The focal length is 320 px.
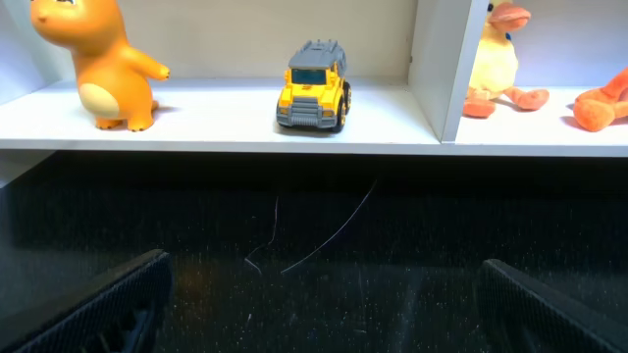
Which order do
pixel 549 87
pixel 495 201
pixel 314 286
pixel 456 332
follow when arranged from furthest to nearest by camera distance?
pixel 549 87 > pixel 495 201 > pixel 314 286 > pixel 456 332

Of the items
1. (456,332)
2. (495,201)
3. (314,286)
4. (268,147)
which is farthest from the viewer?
(495,201)

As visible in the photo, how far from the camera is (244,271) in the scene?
0.289 m

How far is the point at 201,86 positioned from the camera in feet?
1.448

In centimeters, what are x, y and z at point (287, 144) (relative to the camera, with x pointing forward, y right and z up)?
(30.0, -2.0, 3.1)

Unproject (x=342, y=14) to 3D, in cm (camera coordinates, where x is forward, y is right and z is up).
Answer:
(41.1, 4.5, 21.2)

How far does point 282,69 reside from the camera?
46.0 centimetres

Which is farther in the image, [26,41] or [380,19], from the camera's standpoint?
[26,41]

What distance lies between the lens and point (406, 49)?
42.9 centimetres

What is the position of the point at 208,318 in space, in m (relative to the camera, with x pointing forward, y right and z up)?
(0.251, -0.080, -0.112)

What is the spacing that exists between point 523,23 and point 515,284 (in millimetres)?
355

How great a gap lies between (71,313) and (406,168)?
1.318 feet

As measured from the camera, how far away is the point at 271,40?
0.438m

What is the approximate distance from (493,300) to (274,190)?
31.7cm

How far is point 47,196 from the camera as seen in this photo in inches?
15.66

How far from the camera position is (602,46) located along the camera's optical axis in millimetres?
388

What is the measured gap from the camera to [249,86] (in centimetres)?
43.4

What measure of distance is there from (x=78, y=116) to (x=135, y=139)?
0.395ft

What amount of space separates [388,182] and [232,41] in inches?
11.41

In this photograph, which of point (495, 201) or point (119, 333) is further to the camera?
point (495, 201)

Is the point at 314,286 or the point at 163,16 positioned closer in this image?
the point at 314,286

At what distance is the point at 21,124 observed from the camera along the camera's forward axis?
358 millimetres

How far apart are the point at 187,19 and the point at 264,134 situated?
24.5 centimetres
